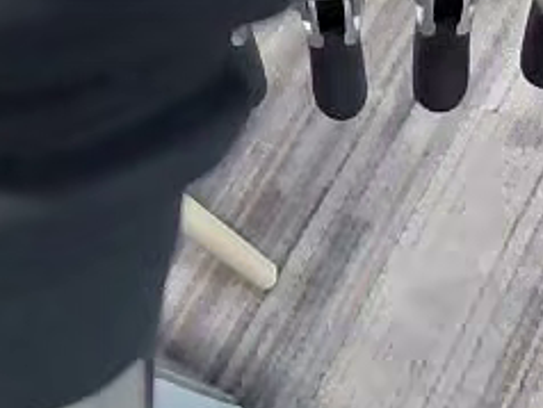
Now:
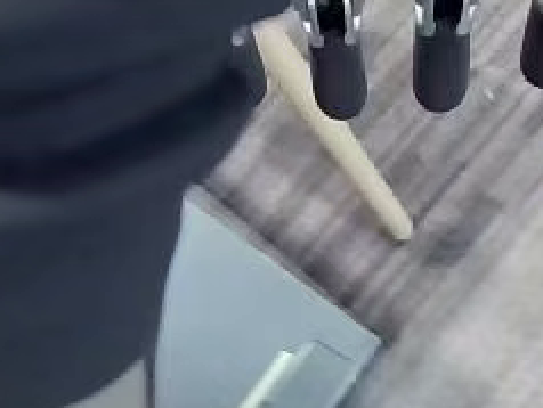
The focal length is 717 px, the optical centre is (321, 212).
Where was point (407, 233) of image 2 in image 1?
[271, 281]
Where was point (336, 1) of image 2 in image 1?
on the gripper
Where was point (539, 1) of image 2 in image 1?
on the gripper
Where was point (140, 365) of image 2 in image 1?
on the gripper
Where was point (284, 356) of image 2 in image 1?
out of view
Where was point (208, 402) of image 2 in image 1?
out of view
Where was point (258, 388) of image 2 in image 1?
out of view
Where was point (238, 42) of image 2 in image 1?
on the gripper
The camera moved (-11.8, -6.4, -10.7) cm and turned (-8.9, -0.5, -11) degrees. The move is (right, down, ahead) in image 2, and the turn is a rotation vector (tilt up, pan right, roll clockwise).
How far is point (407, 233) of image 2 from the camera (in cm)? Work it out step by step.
Match in image 1: (271, 281)
Lens distortion: small
Corrected for the turn = (271, 281) rotated by (8.9, 0.5, 11) degrees = (276, 160)
Disparity in x = 276 - 407 = -131 px
Pixels from centre = 276 - 321 = -45 px
Depth = (focal length · move right - pixels from centre · move ahead) / disparity = (717 · (-11.8) - (-45) · (-10.7)) / (-131) = (-8460.6 - 481.5) / (-131) = -8942.1 / (-131) = 68.3 cm
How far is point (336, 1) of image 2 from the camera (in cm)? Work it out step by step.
Match in image 1: it moves with the camera, so can't triangulate
Depth ≈ 15.5 cm
